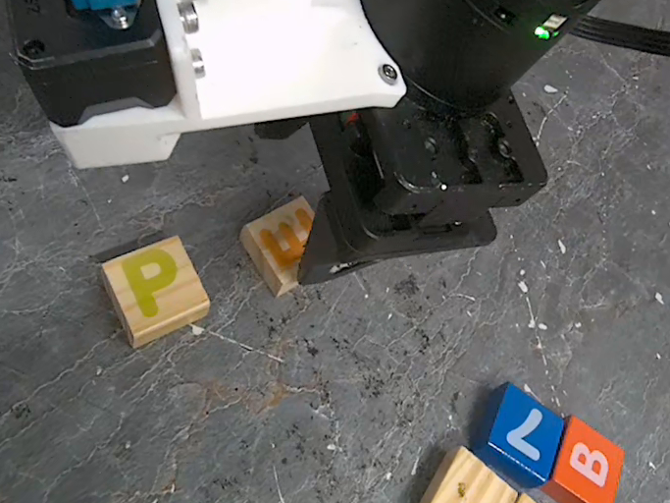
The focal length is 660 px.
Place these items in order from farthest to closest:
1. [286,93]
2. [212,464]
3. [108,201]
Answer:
1. [108,201]
2. [212,464]
3. [286,93]

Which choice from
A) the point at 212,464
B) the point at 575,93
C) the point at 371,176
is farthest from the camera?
the point at 575,93

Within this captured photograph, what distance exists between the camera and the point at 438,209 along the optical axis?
0.628 feet

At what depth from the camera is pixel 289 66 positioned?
175 mm

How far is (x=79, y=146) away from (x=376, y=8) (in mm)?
85

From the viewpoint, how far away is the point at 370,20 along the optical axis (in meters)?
0.184

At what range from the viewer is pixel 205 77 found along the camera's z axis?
0.544 feet

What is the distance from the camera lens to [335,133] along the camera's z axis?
0.195 meters

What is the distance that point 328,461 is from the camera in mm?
257

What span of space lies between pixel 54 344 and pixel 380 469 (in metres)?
0.129

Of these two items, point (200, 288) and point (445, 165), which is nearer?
point (445, 165)

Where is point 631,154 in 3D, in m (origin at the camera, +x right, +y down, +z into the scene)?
(0.180, -0.055, 0.382)

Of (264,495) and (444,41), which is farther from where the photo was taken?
(264,495)

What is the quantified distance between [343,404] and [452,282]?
0.079 metres

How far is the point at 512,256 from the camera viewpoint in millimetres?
324

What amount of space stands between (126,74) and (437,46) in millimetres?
80

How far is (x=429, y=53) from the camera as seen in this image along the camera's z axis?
7.02 inches

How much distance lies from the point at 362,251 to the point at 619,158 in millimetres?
249

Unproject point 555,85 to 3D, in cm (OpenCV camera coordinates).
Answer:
(13.5, -9.4, 38.8)

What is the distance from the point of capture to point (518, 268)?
0.322 metres

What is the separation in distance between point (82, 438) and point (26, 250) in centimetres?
7.1

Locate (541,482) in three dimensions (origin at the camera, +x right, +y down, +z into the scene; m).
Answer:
(0.086, 0.088, 0.266)

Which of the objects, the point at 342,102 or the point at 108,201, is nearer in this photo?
the point at 342,102
